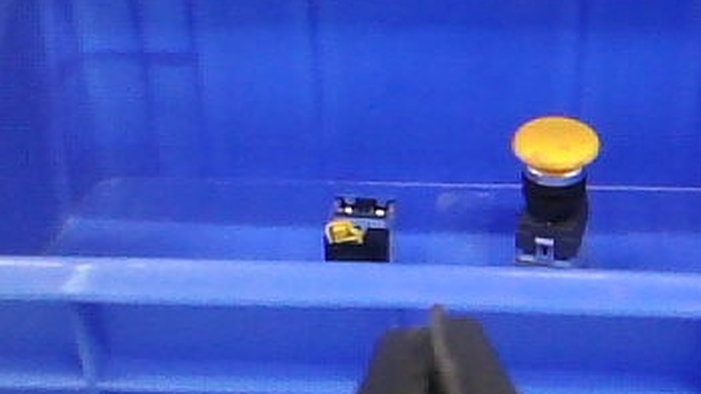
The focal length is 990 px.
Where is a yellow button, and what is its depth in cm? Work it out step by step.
Pixel: (554, 144)
Opposite edges: (514, 146), (601, 146)
Size in the image = 601 − 514 = 87 px
True size ≈ 3.8 cm
Depth = focal length × true size ÷ size in the image = 990 × 3.8 ÷ 87 = 43.2 cm
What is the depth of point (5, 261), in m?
0.219
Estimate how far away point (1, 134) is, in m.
0.461
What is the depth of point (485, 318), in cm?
21.3
